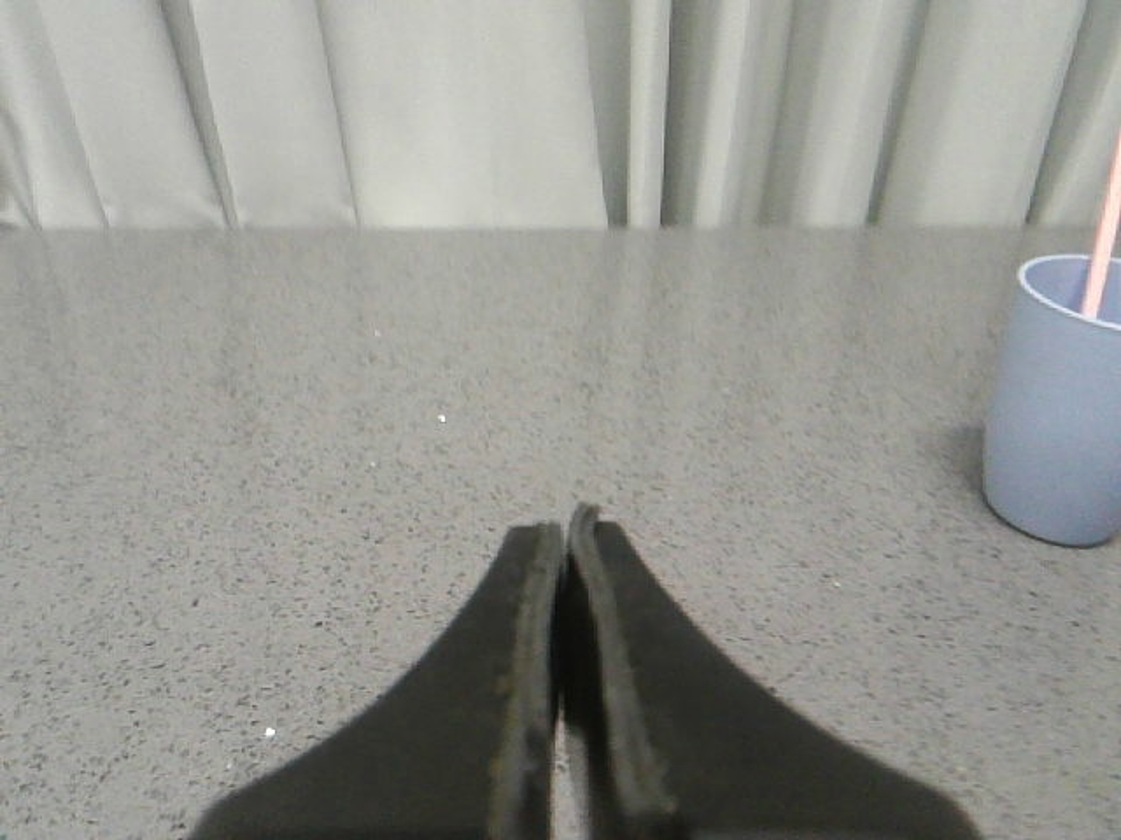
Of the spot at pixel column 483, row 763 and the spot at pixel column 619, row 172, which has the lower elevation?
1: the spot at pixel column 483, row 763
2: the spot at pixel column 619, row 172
2: the spot at pixel column 619, row 172

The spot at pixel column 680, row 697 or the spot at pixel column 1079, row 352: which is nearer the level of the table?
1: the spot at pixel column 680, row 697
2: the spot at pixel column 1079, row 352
2: the spot at pixel column 1079, row 352

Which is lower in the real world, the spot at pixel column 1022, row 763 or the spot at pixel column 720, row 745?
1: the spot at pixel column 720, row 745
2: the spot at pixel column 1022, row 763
2: the spot at pixel column 1022, row 763

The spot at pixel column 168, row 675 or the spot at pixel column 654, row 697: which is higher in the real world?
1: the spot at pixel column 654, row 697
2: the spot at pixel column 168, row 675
1: the spot at pixel column 654, row 697

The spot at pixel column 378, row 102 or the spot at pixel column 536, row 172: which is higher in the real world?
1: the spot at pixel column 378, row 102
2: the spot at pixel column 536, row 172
1: the spot at pixel column 378, row 102

